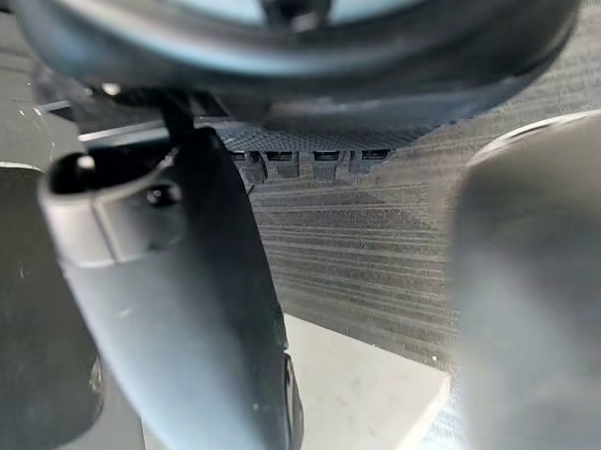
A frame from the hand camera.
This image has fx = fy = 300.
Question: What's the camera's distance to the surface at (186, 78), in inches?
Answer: About 2.2 in.

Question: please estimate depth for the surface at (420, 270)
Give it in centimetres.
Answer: About 65.1 cm.

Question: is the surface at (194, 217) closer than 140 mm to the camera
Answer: Yes.

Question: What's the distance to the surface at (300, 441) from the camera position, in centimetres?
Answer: About 8.2 cm.

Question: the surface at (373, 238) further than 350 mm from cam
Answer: Yes.

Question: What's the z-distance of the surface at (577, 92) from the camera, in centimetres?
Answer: About 44.4 cm.

